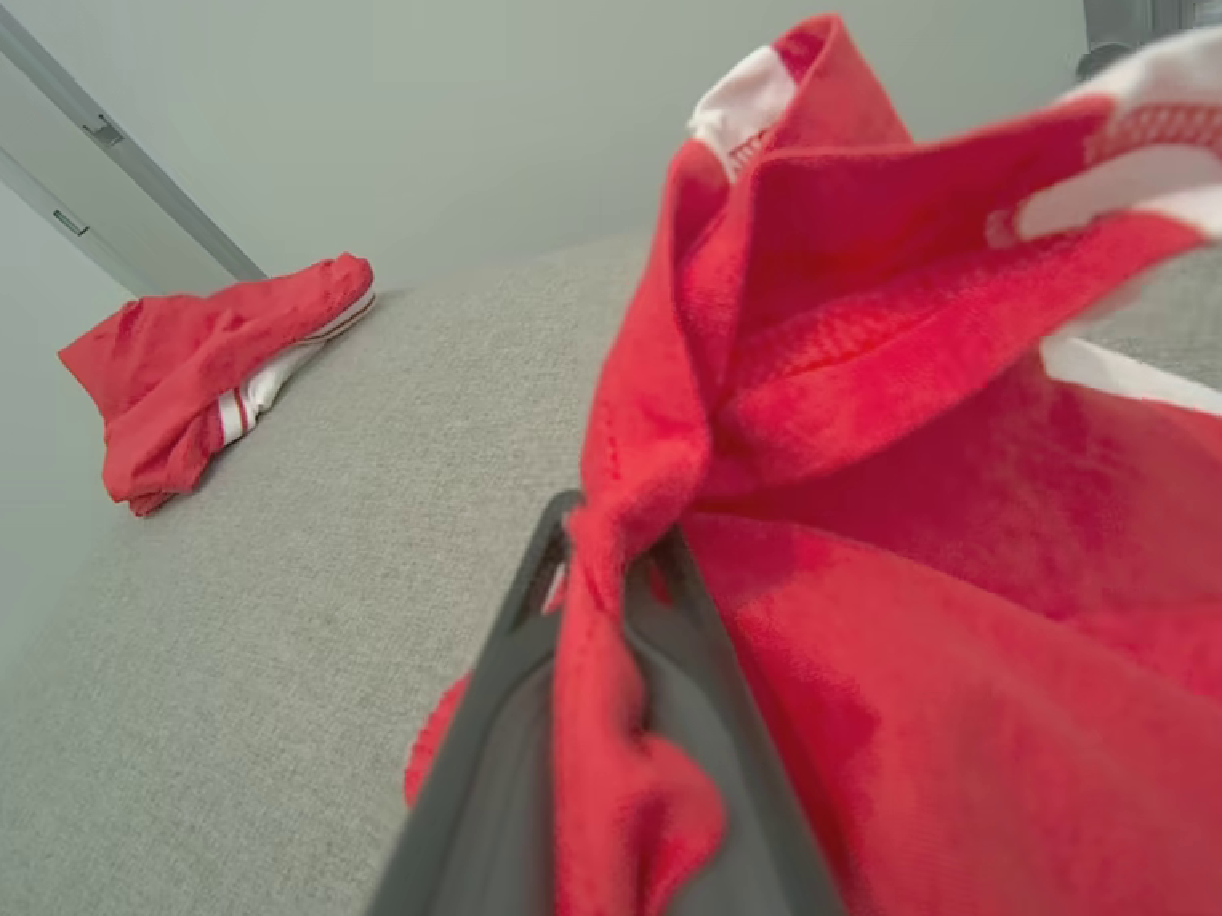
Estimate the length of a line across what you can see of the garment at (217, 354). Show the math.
True size ≈ 19.2 cm
Opposite edges: (104, 435), (355, 257)
Size in pixels = √((355 - 104)² + (435 - 257)²) = 308 px
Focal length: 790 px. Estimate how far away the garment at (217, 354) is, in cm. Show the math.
Distance = focal length × true size / size in pixels = 790 × 19.2 / 308 = 49.2 cm
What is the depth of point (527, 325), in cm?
38.5
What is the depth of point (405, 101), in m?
0.76
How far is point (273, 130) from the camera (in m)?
0.86
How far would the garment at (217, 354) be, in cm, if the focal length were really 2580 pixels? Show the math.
Distance = focal length × true size / size in pixels = 2580 × 19.2 / 308 = 160.8 cm
